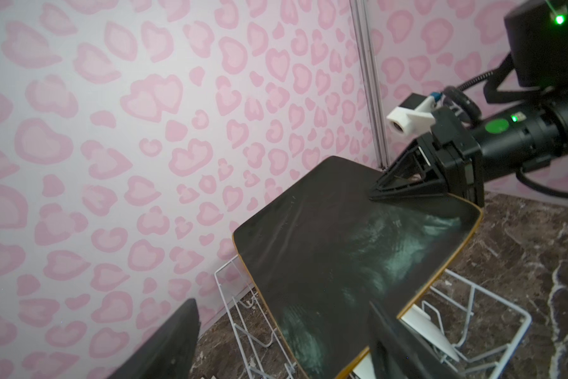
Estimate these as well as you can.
Q: The dark brown square plate near column 345, row 256 sits on which side of the fingers, left or right?
A: right
Q: Find the depth of the dark brown square plate near column 345, row 256.
A: 21.7 cm
